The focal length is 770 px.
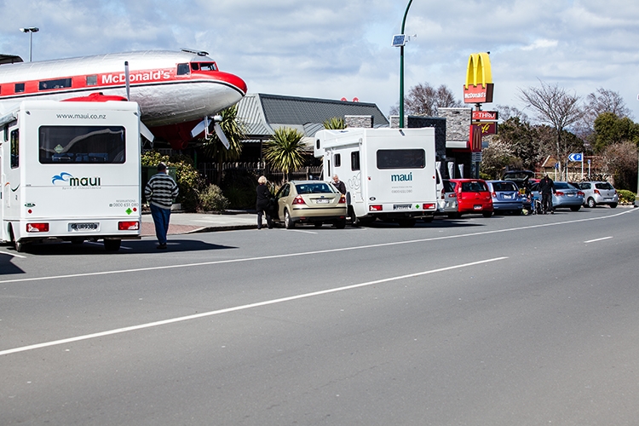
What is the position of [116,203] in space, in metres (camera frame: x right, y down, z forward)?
(-4.02, -0.19, 15.34)

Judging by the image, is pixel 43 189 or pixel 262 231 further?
pixel 262 231

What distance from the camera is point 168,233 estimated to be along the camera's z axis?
69.0 ft

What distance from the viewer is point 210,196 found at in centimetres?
2923

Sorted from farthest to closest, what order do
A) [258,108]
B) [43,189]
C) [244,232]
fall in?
[258,108] > [244,232] > [43,189]

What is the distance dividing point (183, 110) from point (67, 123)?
15717 millimetres

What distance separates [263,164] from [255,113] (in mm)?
16620

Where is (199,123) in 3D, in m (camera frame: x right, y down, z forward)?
(-4.89, -3.67, 31.62)

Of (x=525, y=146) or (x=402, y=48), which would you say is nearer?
(x=402, y=48)

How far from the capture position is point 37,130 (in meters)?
14.9

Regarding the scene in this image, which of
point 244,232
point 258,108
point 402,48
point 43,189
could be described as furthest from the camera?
point 258,108

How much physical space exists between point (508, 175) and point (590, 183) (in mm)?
4595

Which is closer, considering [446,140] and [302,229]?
[302,229]

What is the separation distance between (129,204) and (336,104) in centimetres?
4672

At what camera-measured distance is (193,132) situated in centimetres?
3155

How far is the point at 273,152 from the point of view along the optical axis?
122 ft

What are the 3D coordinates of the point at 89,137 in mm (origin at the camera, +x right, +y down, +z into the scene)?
(-4529, -1482, 15227)

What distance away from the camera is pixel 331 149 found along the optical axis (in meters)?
26.6

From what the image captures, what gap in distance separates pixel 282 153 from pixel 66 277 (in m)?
25.2

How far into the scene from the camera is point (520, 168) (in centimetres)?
7512

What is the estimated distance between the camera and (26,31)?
164ft

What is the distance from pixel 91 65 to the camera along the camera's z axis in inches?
1198

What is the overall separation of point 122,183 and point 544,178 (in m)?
22.4
